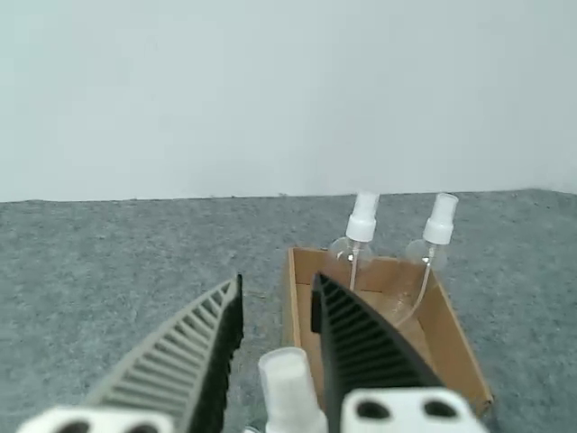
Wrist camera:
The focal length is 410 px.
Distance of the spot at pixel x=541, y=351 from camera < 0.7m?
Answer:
Yep
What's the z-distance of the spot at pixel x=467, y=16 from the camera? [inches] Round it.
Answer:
Somewhere near 20in.
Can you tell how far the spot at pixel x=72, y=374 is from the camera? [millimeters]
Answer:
Somewhere near 336mm.
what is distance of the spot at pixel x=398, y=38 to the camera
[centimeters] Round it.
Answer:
Depth: 51cm.
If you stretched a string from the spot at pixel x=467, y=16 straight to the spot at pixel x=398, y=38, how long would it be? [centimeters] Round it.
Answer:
About 9cm apart.
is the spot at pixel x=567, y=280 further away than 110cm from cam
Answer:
Nope
